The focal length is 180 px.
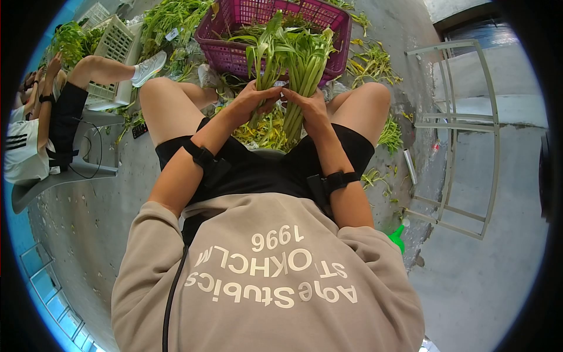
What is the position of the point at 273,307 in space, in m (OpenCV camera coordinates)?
(-0.007, 0.159, 0.179)

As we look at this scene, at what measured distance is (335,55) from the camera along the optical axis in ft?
2.149

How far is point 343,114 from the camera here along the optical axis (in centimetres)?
44.7

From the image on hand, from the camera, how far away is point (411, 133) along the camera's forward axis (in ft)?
3.686

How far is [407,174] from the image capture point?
1159 millimetres

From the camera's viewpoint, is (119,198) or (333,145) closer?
(333,145)

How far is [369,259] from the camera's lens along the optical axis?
253 mm

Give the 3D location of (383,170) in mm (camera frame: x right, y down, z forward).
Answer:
(729, -48, 1112)

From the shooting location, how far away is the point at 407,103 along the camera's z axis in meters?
1.089

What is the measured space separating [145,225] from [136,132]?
0.933 m

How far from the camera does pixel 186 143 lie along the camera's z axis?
343 mm

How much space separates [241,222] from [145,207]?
185 mm

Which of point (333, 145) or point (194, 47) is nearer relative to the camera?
point (333, 145)

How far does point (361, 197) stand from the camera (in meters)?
0.365

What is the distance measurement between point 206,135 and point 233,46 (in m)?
0.438

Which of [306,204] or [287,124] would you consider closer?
[306,204]

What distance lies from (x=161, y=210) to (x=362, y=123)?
1.586ft

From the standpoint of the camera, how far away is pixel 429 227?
1.318 metres

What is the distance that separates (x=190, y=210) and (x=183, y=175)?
115 mm

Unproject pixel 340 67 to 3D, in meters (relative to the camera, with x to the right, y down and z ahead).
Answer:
(0.242, -0.435, 0.590)

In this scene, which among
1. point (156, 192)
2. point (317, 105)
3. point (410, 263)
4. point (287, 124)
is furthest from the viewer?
point (410, 263)

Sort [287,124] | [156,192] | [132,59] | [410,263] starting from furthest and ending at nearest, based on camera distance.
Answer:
[410,263] > [132,59] > [287,124] > [156,192]

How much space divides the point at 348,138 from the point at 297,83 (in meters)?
0.181
